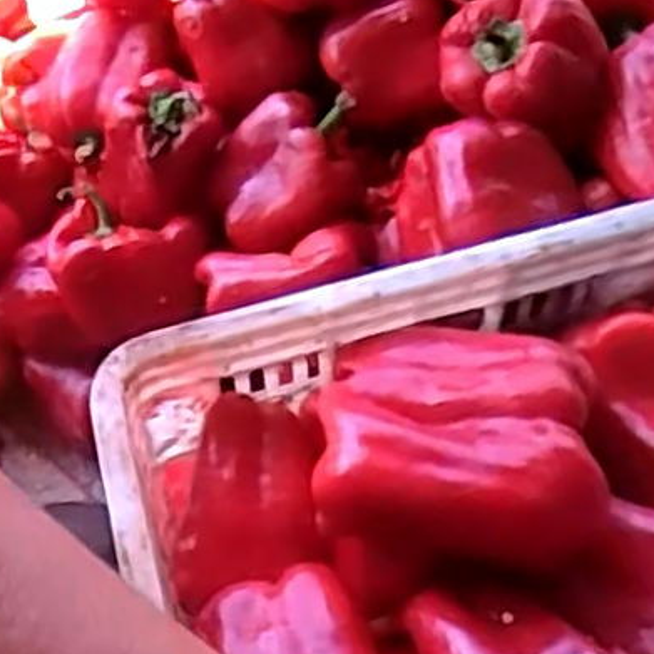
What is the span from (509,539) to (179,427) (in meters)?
0.188

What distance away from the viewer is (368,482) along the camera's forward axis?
1.775ft

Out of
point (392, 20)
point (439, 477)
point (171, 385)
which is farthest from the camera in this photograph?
point (392, 20)

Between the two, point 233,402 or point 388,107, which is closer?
point 233,402

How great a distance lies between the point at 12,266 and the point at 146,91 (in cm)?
15.5

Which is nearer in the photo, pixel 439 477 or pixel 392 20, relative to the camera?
pixel 439 477

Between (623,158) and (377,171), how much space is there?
0.473ft

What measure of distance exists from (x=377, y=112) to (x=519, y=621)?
30.5 centimetres

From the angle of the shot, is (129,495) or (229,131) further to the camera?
(229,131)

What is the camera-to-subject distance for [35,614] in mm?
295

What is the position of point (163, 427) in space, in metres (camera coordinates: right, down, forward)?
(-0.091, 0.055, 0.635)

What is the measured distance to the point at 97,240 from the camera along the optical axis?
75.2 centimetres

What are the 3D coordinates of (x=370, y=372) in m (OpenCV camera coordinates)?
(0.021, 0.022, 0.587)

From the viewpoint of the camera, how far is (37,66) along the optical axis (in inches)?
32.67

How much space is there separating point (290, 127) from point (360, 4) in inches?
3.51

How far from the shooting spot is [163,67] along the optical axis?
2.446ft

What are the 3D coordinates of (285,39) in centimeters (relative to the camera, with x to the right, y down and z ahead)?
(-2.6, -18.4, 71.6)

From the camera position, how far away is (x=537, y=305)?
2.182 feet

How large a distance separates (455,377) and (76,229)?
1.001 feet

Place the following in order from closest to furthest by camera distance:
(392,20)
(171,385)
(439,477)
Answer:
(439,477)
(171,385)
(392,20)

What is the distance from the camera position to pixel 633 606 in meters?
0.567

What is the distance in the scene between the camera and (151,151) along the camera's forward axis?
75.7 cm

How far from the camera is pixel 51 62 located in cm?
82.1
